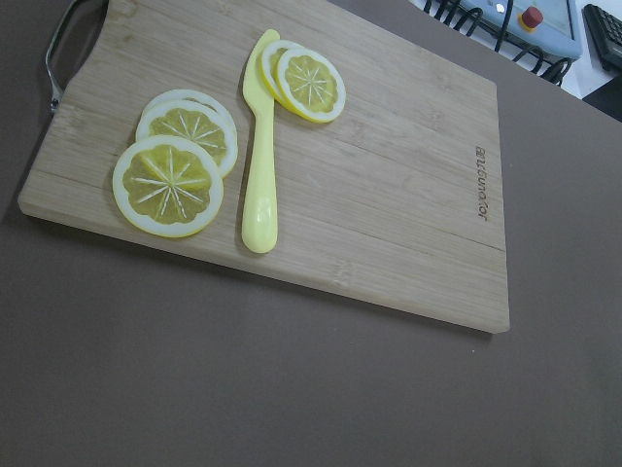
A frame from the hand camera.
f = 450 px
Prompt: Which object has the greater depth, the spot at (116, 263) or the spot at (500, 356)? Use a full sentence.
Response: Given the spot at (116, 263) and the spot at (500, 356), the farther one from the lens is the spot at (500, 356).

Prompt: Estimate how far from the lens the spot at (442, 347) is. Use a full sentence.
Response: From the viewpoint of this photo, the spot at (442, 347) is 327 mm away.

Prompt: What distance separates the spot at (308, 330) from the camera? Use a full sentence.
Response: From where the picture was taken, the spot at (308, 330) is about 288 mm away.

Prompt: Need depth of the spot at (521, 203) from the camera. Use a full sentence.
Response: The spot at (521, 203) is at a depth of 415 mm.

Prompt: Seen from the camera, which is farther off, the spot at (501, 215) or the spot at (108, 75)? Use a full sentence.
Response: Measured from the camera, the farther of the spot at (501, 215) and the spot at (108, 75) is the spot at (501, 215).

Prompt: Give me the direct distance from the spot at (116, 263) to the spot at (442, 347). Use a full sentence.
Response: From the spot at (116, 263) to the spot at (442, 347) it is 227 mm.

